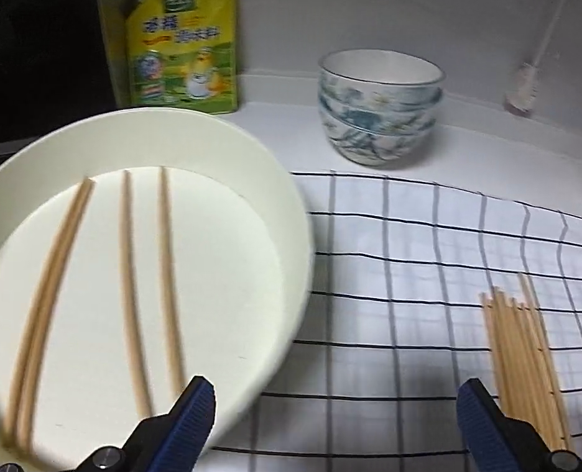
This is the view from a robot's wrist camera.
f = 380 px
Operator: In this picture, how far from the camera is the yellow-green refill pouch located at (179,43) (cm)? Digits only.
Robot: 38.3
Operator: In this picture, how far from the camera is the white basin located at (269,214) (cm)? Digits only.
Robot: 28.1
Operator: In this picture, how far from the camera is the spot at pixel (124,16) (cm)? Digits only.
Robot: 34.9
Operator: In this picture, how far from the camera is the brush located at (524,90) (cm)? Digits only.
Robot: 39.0
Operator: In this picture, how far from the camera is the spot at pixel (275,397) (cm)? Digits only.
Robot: 22.9
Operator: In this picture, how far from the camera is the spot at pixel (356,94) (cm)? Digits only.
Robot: 30.6
